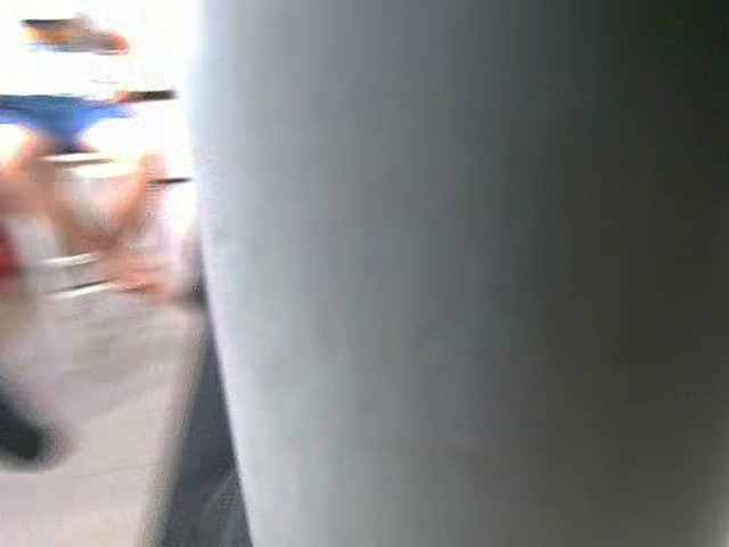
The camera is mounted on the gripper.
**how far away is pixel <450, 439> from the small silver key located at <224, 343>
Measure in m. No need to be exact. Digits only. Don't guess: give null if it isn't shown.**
null

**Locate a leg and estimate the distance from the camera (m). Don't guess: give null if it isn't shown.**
<456, 286>, 0.06 m

